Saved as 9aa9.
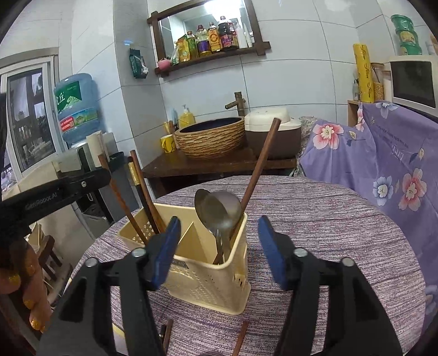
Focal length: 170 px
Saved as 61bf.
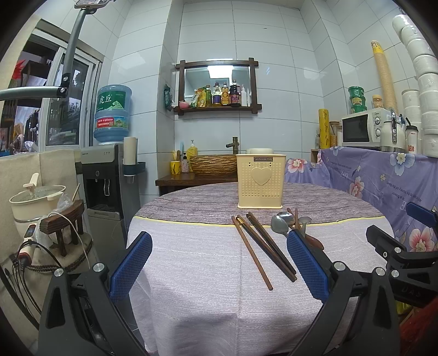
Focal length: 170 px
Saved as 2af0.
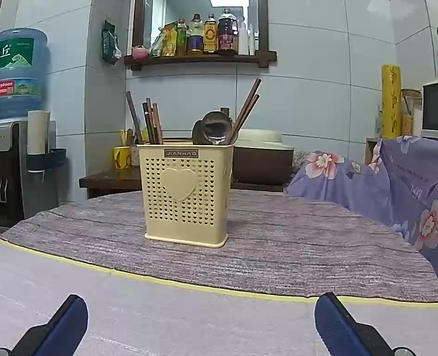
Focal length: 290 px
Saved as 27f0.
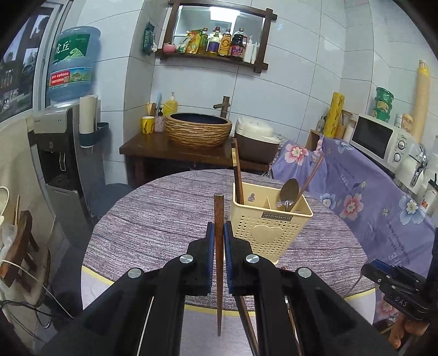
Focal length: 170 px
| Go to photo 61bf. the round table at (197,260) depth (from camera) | 24 centimeters |
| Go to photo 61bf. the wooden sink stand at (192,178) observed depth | 112 centimeters |
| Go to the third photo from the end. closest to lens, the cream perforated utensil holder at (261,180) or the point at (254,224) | The point at (254,224) |
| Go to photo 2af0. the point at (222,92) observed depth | 141 centimeters |
